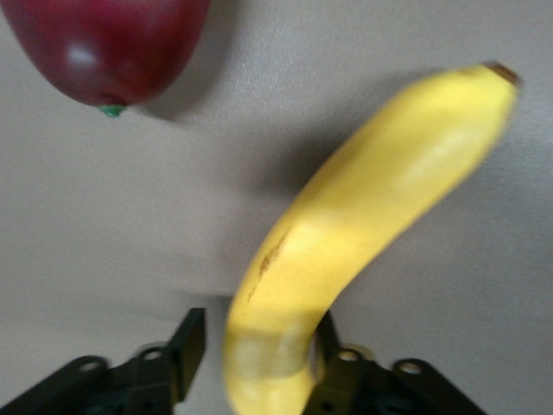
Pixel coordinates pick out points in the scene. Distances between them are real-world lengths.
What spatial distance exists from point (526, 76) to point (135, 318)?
0.213 m

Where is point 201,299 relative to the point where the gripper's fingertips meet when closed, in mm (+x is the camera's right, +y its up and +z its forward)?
(-30, 17, 9)

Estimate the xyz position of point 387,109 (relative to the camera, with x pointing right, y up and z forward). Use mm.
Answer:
(37, 35, 114)

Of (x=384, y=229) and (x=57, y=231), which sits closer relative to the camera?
(x=384, y=229)

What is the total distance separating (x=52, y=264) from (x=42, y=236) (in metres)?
0.016

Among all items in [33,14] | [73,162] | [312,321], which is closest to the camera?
[33,14]

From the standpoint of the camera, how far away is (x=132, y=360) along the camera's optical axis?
114 mm

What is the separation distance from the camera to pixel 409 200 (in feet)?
0.374

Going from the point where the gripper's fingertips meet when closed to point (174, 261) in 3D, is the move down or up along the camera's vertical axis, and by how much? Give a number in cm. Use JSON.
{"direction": "up", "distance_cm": 3.7}

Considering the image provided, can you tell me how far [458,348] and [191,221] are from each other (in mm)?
147

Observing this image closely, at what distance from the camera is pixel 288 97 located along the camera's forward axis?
0.142 metres

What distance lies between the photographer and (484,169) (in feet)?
0.465

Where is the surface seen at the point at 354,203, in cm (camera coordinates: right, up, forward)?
(2.6, 0.3, 11.4)

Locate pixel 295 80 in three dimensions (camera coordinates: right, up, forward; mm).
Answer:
(7, 54, 139)

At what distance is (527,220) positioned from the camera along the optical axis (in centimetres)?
14.6

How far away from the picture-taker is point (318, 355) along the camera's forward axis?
136 millimetres

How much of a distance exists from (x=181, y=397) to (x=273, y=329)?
4.3cm

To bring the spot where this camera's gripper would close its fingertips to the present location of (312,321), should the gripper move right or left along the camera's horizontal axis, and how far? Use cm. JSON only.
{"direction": "right", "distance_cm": 2.3}

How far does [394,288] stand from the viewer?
160mm

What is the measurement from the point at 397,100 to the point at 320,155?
0.043 metres

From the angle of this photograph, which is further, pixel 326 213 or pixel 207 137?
pixel 207 137

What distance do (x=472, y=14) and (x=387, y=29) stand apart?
31 mm

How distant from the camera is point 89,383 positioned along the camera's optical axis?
10.0cm

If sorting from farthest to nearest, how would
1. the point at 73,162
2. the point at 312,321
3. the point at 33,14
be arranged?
the point at 73,162
the point at 312,321
the point at 33,14

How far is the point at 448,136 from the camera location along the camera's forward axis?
10.6 centimetres

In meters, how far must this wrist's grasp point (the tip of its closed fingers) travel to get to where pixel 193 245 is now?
0.055

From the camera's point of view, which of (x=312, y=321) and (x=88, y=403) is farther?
(x=312, y=321)
